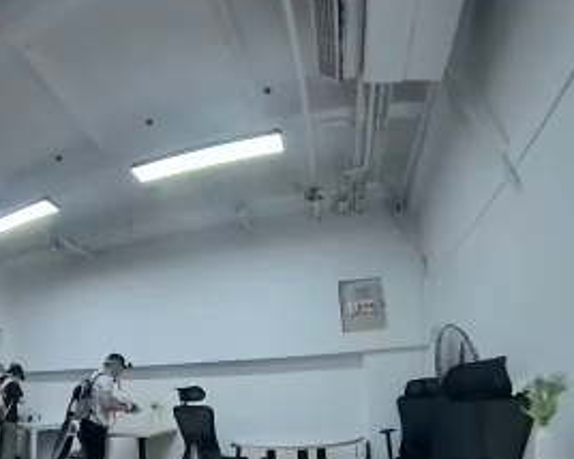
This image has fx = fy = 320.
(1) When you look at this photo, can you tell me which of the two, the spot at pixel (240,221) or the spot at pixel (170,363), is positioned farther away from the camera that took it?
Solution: spot at pixel (240,221)
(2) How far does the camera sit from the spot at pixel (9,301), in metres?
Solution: 3.62
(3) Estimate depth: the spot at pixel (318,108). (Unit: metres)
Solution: 2.71
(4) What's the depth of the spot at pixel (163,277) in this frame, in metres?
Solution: 3.52
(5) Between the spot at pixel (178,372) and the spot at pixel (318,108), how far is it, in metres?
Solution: 2.83
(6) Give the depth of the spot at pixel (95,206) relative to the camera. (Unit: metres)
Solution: 3.40
